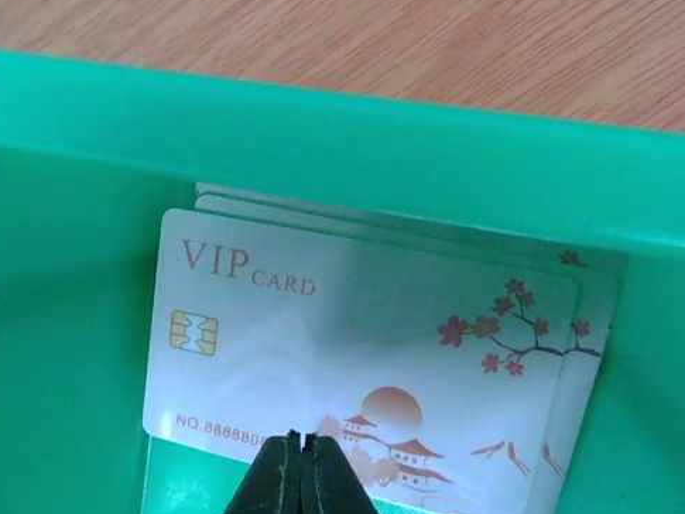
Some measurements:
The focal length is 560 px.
Prompt: What's the straight distance from the spot at column 492, row 459 over to the spot at column 84, row 493 in cm?
Response: 8.6 cm

Prompt: I'd like the distance from the camera to the spot at column 84, row 493. (in cm)
Response: 11.5 cm

Prompt: Judging by depth only, is the spot at column 462, row 308 nearer to the viewer than the spot at column 294, row 119?
Response: no

Prompt: Estimate the camera's range to the spot at column 492, row 459. (in cm)
Response: 11.1 cm

Prompt: Checking: how far is the spot at column 192, row 225 from my camera right now in cm?
Response: 11.5 cm

Prompt: Give me the range from the camera to the spot at column 37, row 336. (in cm)
Response: 9.1 cm

Prompt: What's the camera's distance to the spot at column 267, row 48 in cm?
Response: 12.9 cm

